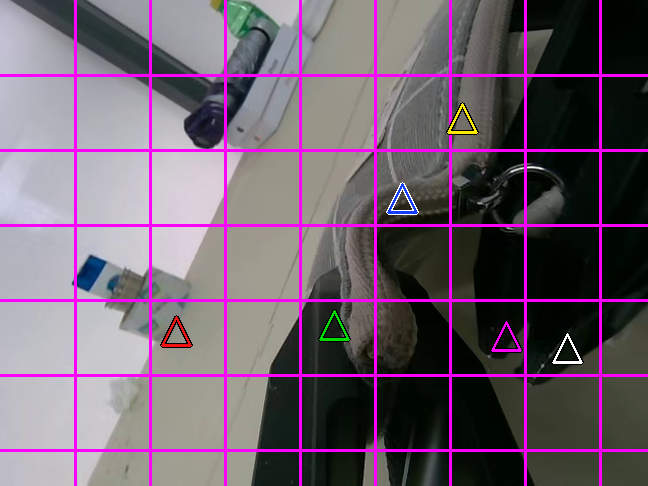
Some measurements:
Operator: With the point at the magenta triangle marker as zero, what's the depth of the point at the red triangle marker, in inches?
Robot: 17.5 inches.
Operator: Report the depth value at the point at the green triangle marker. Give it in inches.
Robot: 2.5 inches.
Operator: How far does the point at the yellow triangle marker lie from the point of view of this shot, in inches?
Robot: 3.1 inches.
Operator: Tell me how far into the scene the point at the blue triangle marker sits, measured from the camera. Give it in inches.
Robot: 2.7 inches.
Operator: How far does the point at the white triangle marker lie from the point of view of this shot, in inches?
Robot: 2.8 inches.
